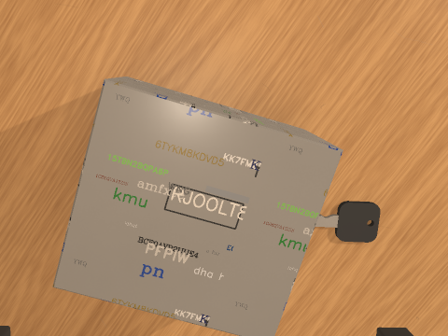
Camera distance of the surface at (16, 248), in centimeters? 26.5 centimeters
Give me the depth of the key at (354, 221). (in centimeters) 27.2 centimeters
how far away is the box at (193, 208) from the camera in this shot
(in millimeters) 196 millimeters
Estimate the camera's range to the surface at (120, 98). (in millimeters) 183 millimeters
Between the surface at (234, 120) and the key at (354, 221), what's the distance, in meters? 0.122 meters
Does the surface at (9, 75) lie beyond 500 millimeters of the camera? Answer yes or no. No
